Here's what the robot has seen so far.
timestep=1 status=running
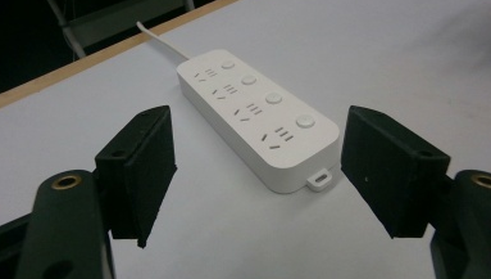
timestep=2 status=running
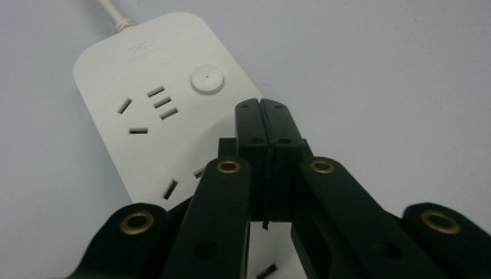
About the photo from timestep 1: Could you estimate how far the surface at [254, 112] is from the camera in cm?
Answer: 24 cm.
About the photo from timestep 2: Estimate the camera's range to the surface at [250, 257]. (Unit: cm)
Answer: 9 cm.
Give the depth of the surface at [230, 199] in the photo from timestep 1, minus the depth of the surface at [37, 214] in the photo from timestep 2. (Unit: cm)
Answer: 9 cm.
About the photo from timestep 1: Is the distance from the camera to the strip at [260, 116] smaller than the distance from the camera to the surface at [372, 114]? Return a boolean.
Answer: False
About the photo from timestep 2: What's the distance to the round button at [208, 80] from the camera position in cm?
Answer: 12 cm.
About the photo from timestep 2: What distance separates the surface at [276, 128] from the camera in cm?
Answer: 9 cm.
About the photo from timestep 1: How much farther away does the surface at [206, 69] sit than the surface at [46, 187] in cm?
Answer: 24 cm.
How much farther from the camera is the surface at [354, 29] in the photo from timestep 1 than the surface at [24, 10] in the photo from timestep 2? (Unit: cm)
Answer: 22 cm.
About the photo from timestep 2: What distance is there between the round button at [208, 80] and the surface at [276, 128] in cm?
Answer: 5 cm.
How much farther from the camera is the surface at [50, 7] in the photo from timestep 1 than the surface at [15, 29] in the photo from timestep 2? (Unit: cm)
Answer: 125 cm.
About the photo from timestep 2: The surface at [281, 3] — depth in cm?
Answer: 19 cm.
